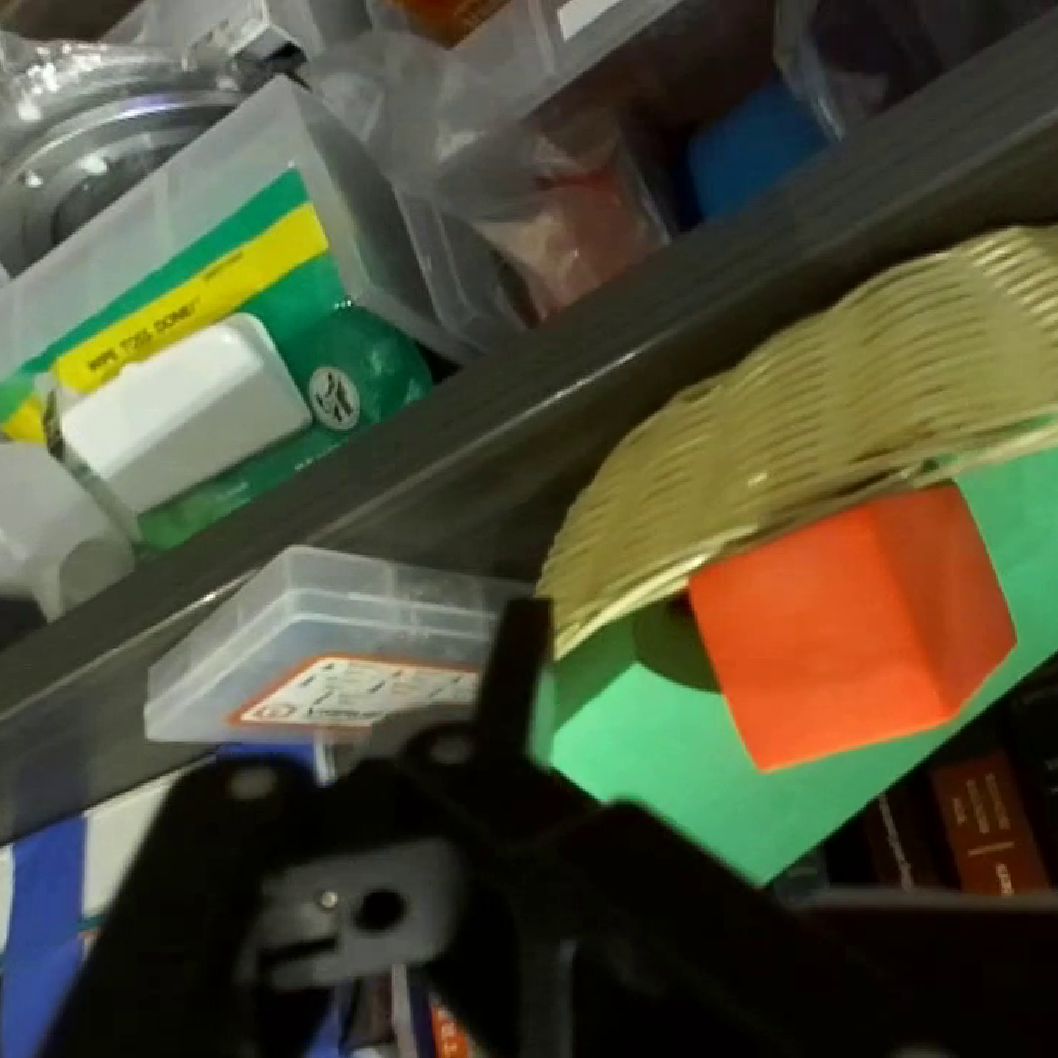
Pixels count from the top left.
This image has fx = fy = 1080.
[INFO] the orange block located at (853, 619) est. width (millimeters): 37
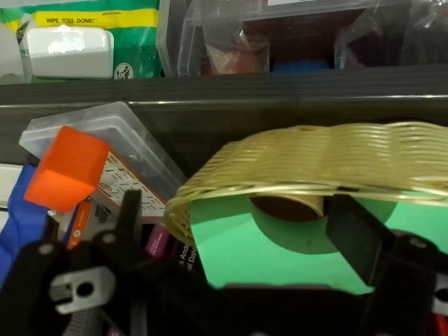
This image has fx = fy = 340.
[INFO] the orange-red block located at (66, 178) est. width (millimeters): 39
